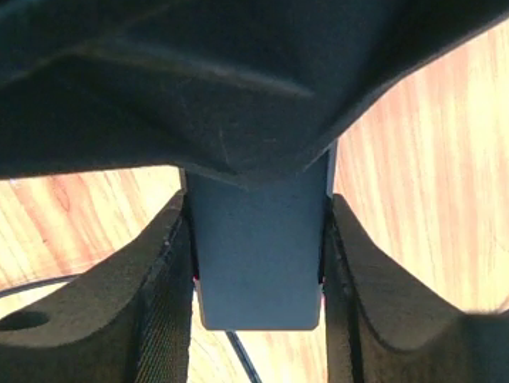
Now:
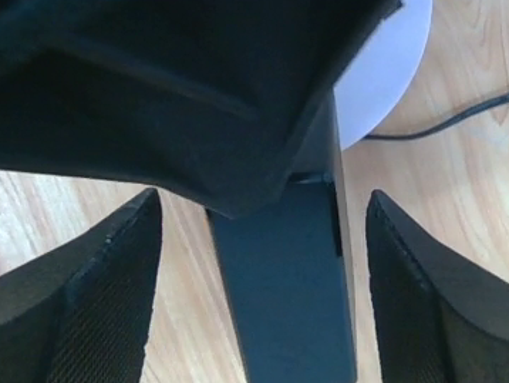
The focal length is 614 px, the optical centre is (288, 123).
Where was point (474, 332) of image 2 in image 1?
on the gripper
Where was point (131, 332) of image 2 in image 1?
on the gripper
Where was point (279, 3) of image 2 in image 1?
moved
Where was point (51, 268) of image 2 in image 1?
on the gripper
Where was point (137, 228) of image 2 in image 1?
on the gripper
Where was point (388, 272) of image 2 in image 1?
on the gripper
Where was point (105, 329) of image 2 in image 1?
on the gripper
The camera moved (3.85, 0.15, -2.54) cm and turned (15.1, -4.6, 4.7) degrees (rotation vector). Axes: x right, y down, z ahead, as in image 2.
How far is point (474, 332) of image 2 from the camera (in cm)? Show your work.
Same point in image 1: it moves with the camera, so can't triangulate
Depth ≈ 6.5 cm
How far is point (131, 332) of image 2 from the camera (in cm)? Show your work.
Same point in image 1: it moves with the camera, so can't triangulate
Depth ≈ 11.8 cm
